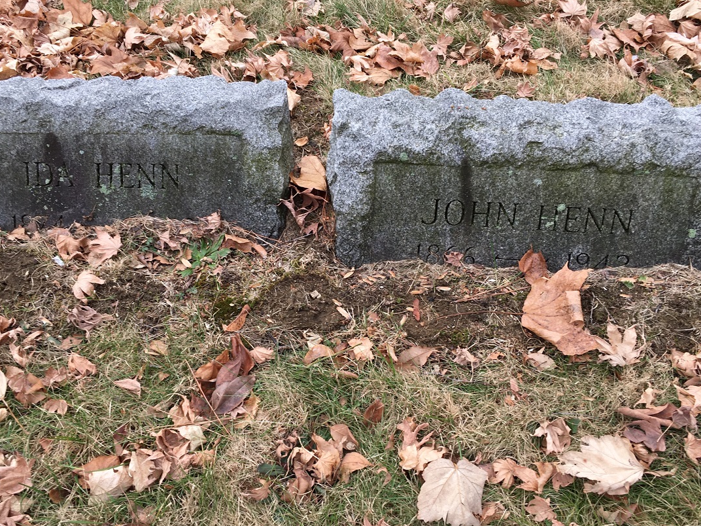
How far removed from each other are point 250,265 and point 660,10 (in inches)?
138

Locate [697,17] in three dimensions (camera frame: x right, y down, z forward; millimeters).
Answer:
(2341, -1657, 4097)

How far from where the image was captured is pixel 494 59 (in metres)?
3.89

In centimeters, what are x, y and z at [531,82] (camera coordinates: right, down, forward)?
(113, -113, 375)

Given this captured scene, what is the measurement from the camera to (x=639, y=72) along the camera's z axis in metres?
3.83

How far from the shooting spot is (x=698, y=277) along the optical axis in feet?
8.72

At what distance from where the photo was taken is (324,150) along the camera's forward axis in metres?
3.29

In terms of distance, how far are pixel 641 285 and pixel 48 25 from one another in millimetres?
4007

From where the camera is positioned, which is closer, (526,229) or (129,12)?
(526,229)

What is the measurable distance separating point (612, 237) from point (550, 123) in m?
0.61

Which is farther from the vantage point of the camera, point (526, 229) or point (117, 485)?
point (526, 229)

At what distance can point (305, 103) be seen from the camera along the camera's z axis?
11.7 ft

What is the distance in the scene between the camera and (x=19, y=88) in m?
2.79

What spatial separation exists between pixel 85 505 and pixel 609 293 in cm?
219

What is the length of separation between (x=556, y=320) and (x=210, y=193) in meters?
1.68

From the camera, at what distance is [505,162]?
260 centimetres

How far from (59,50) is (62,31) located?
0.30m

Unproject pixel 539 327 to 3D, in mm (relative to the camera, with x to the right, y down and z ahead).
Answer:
(773, 265, 2454)

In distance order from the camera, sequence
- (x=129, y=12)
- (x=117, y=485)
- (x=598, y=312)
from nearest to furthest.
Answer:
(x=117, y=485), (x=598, y=312), (x=129, y=12)

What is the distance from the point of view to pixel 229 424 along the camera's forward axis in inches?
84.1

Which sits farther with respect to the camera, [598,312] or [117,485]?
[598,312]

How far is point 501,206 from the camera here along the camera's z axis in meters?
2.70

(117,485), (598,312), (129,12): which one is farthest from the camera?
(129,12)
